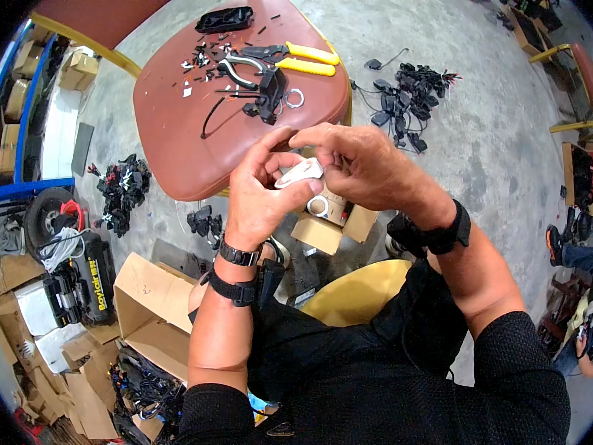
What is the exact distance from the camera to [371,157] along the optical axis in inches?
7.73

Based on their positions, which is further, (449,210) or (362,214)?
(362,214)

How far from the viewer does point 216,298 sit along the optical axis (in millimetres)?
268

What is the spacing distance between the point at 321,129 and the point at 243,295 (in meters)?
0.215

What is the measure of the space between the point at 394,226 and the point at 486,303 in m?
0.170

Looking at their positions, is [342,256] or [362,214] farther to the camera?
[342,256]

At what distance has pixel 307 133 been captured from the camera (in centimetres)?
21.5

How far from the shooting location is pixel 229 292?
26.9 cm

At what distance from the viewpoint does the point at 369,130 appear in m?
0.204

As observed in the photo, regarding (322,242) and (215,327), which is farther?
(322,242)

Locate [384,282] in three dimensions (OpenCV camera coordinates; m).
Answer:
(0.209, 0.143, 0.502)

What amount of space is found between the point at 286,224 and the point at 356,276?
1.074 ft

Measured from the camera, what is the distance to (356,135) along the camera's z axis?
0.647 feet

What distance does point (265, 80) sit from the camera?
10.19 inches

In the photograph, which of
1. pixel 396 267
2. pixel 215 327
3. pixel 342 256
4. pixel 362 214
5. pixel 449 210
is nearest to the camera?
pixel 449 210

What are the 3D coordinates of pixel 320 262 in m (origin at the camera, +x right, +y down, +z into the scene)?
(0.085, 0.142, 0.801)

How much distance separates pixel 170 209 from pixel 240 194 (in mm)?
795

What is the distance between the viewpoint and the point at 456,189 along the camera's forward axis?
0.689m

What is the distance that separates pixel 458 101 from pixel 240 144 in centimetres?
85.4

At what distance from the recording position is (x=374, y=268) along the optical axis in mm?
540

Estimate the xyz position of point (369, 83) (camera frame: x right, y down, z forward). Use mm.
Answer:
(256, -497, 675)

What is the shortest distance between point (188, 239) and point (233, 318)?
28.50 inches

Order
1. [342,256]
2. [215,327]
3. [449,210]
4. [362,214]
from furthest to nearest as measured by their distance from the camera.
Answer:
[342,256]
[362,214]
[215,327]
[449,210]
